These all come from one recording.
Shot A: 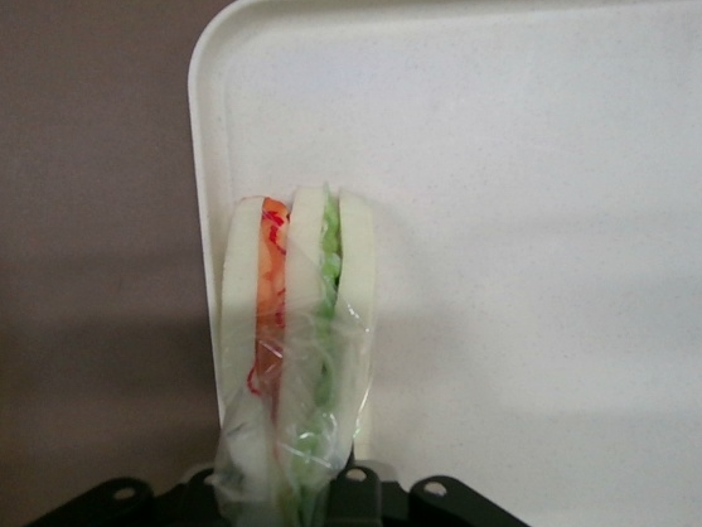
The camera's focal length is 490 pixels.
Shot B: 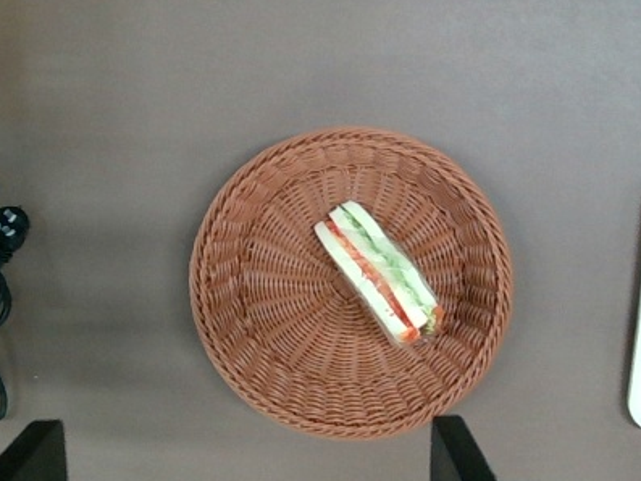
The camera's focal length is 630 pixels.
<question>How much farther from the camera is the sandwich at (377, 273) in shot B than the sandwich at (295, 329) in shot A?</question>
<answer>0.389 m.</answer>
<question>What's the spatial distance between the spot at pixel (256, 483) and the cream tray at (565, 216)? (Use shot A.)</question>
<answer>About 0.152 m.</answer>
